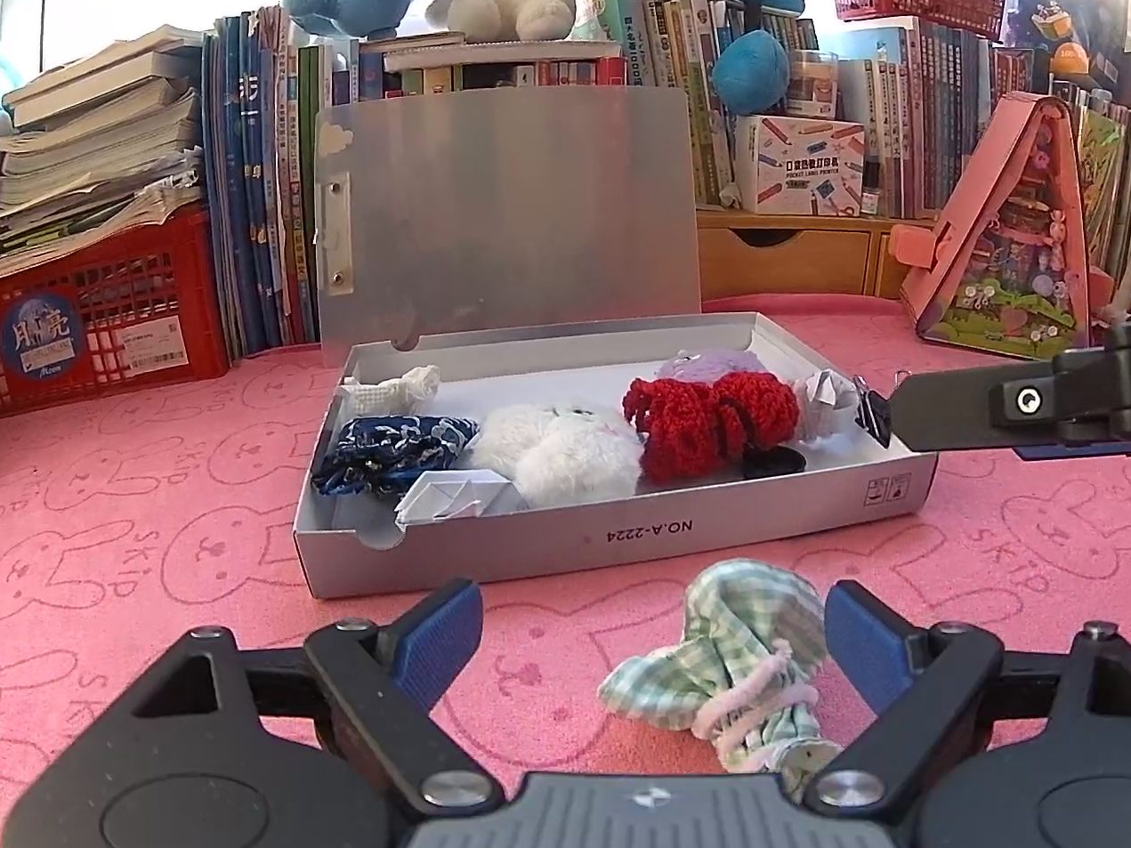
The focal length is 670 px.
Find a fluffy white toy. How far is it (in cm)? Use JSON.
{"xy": [559, 452], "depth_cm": 28.5}
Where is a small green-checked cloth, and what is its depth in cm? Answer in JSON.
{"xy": [732, 685], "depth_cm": 17.9}
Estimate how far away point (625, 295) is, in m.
0.540
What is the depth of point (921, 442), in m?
0.149
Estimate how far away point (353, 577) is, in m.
0.245
